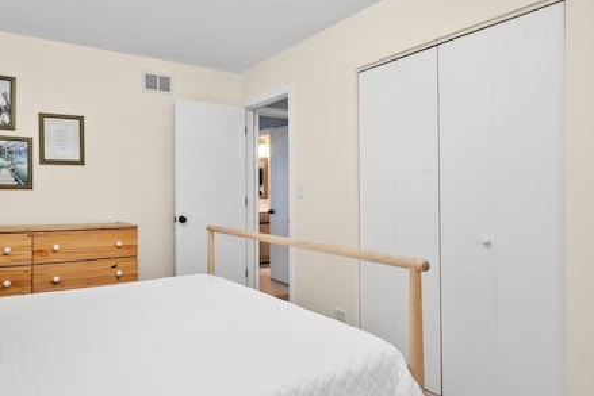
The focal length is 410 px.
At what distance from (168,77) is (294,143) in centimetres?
140

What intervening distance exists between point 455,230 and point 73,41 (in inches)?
124

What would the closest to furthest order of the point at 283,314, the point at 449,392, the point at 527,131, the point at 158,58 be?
the point at 283,314 → the point at 527,131 → the point at 449,392 → the point at 158,58

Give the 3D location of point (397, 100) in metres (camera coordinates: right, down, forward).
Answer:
(0.62, -0.62, 2.67)

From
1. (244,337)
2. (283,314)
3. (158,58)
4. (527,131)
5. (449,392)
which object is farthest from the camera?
(158,58)

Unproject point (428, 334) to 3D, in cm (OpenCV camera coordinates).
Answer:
(75, 80, 254)

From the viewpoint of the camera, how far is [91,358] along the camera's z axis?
1.25 metres

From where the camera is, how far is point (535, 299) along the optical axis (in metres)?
2.08

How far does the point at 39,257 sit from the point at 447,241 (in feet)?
8.65

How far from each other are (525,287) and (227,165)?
2668mm

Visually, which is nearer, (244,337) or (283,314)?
(244,337)

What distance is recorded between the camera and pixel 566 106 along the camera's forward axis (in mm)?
1925

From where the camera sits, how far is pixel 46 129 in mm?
3106

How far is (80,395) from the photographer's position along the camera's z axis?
1.03m

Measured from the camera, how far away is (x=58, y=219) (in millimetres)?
3166

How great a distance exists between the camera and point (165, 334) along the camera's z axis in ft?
4.90

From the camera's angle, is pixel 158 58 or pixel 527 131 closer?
pixel 527 131

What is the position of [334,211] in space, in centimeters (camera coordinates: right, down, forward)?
(26, 10, 310)

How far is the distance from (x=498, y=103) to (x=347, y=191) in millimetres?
1126

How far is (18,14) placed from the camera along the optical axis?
261cm

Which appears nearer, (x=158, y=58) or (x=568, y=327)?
(x=568, y=327)

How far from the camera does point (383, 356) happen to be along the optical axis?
1.44 meters

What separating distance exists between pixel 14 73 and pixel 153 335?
269 cm
